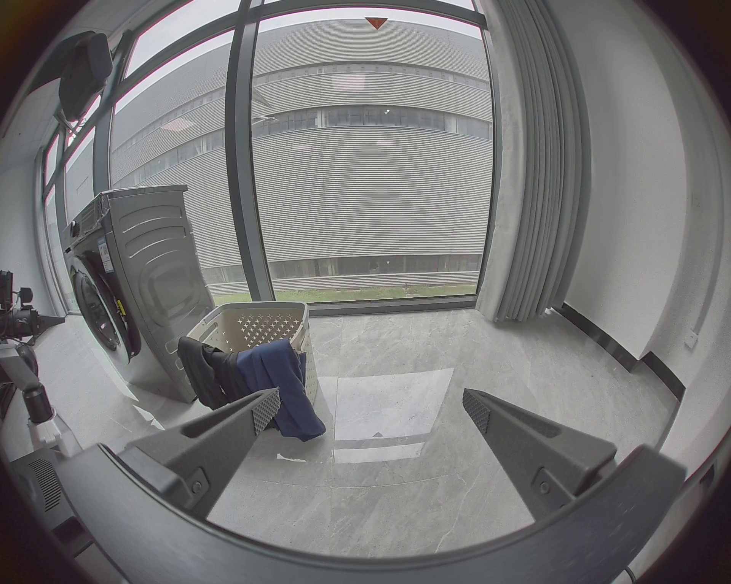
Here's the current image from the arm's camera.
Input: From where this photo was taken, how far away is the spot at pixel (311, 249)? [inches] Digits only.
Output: 44.5
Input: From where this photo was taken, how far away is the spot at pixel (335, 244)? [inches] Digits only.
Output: 44.4
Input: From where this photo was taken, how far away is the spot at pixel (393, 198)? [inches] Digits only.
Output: 40.8
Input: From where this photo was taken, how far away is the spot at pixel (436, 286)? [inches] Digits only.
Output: 50.8
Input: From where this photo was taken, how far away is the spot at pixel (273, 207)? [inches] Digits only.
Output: 39.6
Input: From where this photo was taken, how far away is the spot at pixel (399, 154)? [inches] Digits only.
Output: 36.6
